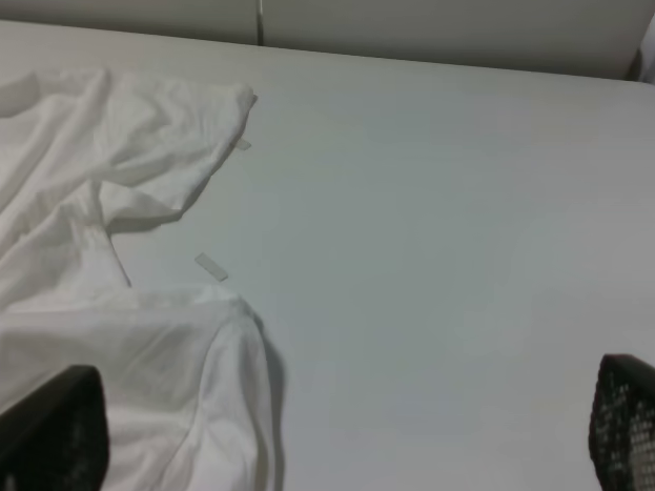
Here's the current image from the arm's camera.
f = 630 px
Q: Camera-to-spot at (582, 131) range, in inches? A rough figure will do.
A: 23 inches
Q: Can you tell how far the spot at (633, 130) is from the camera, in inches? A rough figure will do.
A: 23 inches
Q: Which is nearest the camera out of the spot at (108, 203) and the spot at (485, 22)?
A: The spot at (108, 203)
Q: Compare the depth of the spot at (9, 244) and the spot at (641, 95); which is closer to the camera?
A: The spot at (9, 244)
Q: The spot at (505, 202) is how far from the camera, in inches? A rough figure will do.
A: 20 inches
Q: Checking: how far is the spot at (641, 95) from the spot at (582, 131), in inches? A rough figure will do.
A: 4 inches
